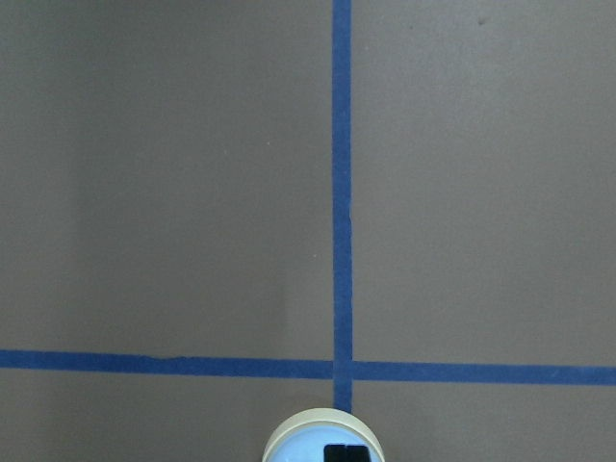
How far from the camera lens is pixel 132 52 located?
0.793 feet

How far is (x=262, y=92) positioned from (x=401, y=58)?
0.253 ft

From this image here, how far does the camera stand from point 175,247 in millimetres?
239

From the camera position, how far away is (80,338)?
0.240m

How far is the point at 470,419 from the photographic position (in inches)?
9.20

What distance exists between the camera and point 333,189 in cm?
23.8

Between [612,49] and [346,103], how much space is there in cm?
14.5

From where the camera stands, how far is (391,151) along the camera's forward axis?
9.34 inches

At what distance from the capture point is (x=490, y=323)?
0.235m

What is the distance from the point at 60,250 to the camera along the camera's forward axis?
24.0cm

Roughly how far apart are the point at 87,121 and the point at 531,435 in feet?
0.954

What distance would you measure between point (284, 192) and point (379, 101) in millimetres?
71

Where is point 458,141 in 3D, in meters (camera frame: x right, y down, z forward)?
(0.080, -0.047, 0.236)

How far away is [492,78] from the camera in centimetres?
23.6

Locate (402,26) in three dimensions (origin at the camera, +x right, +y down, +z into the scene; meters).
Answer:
(0.051, -0.109, 0.238)

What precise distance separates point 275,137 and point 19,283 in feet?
0.525

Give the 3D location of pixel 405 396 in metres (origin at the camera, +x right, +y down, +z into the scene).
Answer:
(0.052, 0.088, 0.235)

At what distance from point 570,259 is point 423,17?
15.0cm
